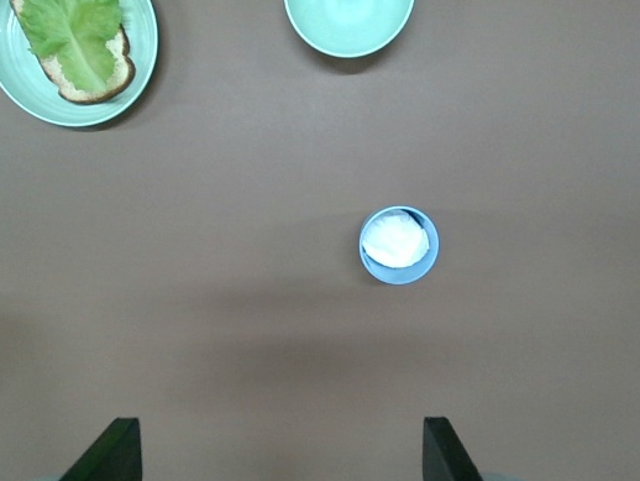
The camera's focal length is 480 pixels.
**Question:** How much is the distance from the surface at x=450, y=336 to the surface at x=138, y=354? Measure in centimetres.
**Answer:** 39.8

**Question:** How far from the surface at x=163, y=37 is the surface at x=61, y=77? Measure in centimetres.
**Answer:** 12.5

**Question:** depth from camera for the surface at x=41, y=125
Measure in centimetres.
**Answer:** 57.4

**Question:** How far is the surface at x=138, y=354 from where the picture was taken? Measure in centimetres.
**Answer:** 61.2

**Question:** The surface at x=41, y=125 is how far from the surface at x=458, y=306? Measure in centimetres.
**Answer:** 55.6

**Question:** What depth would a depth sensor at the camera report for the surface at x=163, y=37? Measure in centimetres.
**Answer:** 55.6

